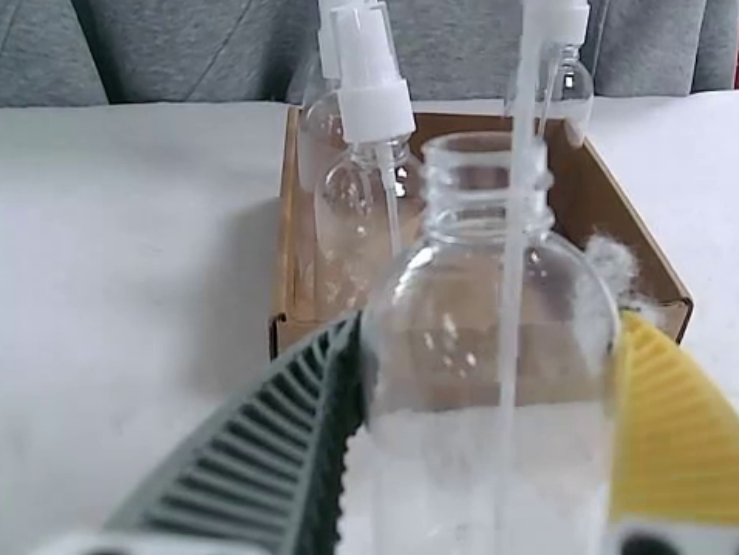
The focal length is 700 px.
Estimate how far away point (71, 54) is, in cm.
48.3
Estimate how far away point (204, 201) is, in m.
0.42
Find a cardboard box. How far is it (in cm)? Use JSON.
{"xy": [588, 200], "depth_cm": 38.3}
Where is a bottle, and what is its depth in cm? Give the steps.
Position in the image: (429, 339)
Edges: (360, 343), (614, 343)
Size in pixels = 614 − 360 = 254 px
Physical size ≈ 4.1 cm
Distance from the camera = focal length × physical size / size in pixels = 700 × 4.1 / 254 = 11.3 cm
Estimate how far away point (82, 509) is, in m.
0.25
